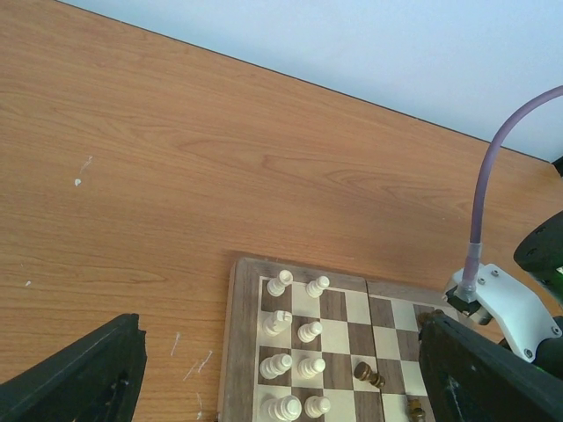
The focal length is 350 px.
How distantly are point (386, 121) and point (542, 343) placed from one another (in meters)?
0.45

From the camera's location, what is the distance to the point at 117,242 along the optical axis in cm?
32.4

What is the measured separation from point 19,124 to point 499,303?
1.546 ft

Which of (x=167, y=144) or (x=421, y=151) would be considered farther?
(x=421, y=151)

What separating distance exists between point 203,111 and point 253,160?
97 mm

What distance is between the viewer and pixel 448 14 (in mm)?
516

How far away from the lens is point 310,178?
464 millimetres

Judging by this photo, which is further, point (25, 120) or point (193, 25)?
point (193, 25)

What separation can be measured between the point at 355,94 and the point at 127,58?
394mm

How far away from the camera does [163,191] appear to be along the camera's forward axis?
372 millimetres

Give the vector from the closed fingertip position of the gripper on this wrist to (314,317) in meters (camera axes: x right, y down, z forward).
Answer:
(0.033, 0.066, 0.234)

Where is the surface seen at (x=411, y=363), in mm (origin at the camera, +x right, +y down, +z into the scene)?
(132, 151, 340)

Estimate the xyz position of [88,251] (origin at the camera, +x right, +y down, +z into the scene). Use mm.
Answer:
(-173, 36, 309)

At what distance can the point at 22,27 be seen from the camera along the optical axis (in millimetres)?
421

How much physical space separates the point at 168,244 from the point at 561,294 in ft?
1.01

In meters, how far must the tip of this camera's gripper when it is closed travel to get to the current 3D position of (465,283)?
0.23

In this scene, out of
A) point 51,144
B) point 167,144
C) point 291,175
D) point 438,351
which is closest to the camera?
point 438,351

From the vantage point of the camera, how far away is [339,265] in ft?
1.33

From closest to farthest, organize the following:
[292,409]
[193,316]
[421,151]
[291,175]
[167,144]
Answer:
[292,409]
[193,316]
[167,144]
[291,175]
[421,151]

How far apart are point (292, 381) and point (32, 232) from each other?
0.26 m

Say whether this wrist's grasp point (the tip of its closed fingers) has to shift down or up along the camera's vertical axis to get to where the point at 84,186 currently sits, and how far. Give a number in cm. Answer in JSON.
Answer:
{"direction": "up", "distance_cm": 6.0}

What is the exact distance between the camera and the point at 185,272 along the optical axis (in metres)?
0.33

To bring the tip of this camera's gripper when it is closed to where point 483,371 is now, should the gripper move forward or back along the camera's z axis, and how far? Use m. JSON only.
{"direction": "back", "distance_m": 0.029}

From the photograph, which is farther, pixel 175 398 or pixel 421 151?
pixel 421 151

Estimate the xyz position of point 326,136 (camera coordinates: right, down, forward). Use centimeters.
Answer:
(7.3, -11.4, 52.3)

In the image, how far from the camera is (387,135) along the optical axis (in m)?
0.58

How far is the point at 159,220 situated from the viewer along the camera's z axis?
35.1cm
